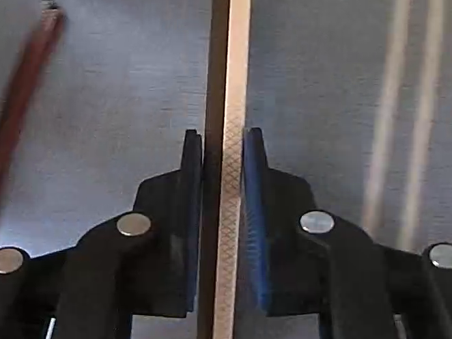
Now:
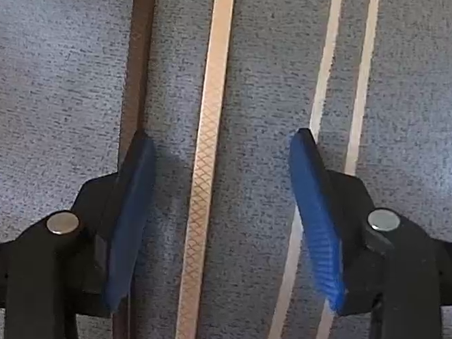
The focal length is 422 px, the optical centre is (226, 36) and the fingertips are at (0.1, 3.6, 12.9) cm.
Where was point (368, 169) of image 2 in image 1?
[432, 170]
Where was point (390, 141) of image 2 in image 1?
out of view
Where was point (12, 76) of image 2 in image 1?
[111, 99]
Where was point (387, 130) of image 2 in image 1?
[451, 132]
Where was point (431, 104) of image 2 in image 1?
out of view
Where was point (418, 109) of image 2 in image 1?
out of view
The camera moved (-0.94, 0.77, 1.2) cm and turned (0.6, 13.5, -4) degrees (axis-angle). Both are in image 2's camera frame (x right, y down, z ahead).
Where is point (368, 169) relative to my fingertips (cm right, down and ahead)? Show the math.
In image 1: (432, 170)
Lens distortion: too large to triangulate
Estimated depth ≈ 12.0 cm
Right of the camera ≈ 4.4 cm
Down from the camera ≈ 4.1 cm
From the fingertips = (right, down, depth) - fingertips = (4.4, 4.1, 12.0) - (0.1, 3.6, 12.9) = (4.3, 0.5, -0.9) cm
If I closed now, would that point be between the fingertips? maybe
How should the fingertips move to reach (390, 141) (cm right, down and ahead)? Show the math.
In image 1: out of view, so can't triangulate
Estimated depth ≈ 12.3 cm
Right of the camera ≈ 5.2 cm
Down from the camera ≈ 3.3 cm
From the fingertips = (right, down, depth) - fingertips = (5.2, 3.3, 12.3) - (0.1, 3.6, 12.9) = (5.1, -0.3, -0.6) cm
If I closed now, would that point be between the fingertips? no
